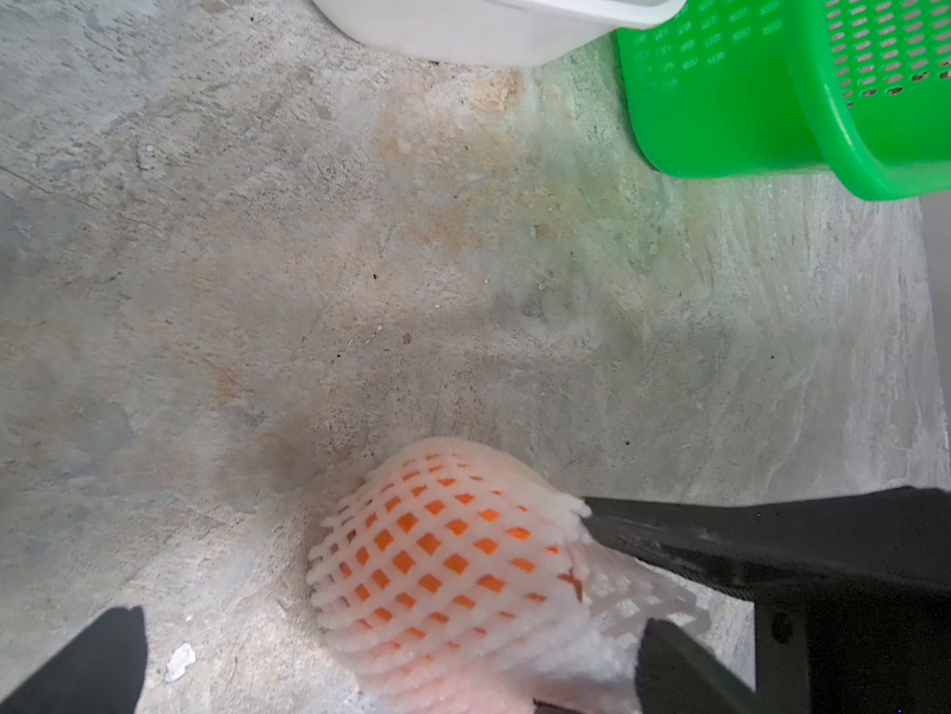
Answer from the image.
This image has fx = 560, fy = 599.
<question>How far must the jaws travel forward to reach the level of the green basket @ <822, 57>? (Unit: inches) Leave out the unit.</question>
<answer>5.7</answer>
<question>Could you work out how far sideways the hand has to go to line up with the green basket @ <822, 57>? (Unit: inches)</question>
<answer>5.7 right</answer>
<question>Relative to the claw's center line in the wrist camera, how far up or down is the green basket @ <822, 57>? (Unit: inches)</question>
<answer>2.9 up</answer>
